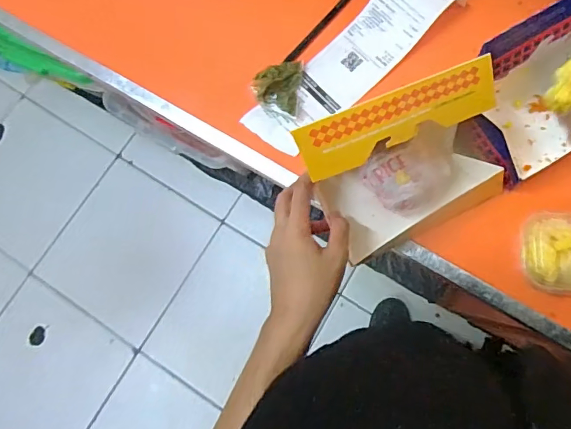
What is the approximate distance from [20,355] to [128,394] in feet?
1.083

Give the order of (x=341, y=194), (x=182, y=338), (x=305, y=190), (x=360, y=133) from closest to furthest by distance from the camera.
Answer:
(x=360, y=133)
(x=305, y=190)
(x=341, y=194)
(x=182, y=338)

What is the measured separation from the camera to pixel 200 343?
1.473 metres

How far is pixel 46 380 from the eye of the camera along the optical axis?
156.2cm

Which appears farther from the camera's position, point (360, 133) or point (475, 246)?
point (475, 246)

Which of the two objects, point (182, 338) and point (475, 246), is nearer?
point (475, 246)

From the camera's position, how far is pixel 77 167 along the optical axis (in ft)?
5.505

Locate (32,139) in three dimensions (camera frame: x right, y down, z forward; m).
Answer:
(-0.794, -0.263, 1.634)

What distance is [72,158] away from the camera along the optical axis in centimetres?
166.4

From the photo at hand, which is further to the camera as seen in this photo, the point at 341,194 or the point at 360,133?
the point at 341,194

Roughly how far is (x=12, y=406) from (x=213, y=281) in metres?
0.639

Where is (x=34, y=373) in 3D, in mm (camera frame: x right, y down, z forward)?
(-682, 420, 1542)

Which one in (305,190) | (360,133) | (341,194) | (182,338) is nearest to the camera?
(360,133)

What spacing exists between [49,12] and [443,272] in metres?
0.737

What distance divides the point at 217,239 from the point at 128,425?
0.540 meters

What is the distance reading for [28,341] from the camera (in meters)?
1.503

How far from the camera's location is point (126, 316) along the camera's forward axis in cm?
149.9

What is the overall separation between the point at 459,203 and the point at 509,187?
0.180 feet

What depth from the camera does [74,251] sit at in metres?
1.548

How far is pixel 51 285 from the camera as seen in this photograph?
4.999ft

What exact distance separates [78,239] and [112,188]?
17.7 centimetres

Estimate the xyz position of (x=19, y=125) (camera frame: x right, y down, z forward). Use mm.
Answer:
(-821, -304, 1602)

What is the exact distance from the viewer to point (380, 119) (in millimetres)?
362
